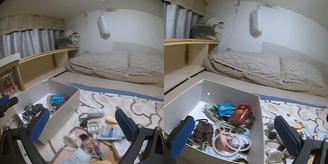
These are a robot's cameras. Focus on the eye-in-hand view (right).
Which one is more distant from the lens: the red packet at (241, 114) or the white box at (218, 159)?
Probably the red packet.
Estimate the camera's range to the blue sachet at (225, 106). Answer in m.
Approximately 0.390 m.
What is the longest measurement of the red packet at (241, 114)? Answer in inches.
Probably 3.8 in.
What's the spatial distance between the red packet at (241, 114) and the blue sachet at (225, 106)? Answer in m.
approx 0.086 m
